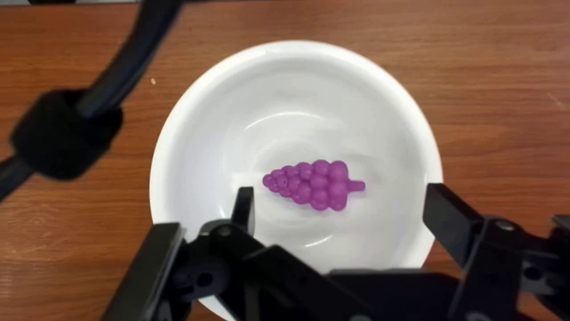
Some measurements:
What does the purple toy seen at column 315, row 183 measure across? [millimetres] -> about 42 millimetres
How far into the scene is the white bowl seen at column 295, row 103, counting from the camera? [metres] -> about 0.284 metres
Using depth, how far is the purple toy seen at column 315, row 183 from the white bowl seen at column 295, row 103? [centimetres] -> about 7.2 centimetres
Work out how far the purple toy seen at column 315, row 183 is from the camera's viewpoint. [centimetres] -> about 28.4 centimetres
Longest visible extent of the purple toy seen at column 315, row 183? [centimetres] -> about 9.1 centimetres
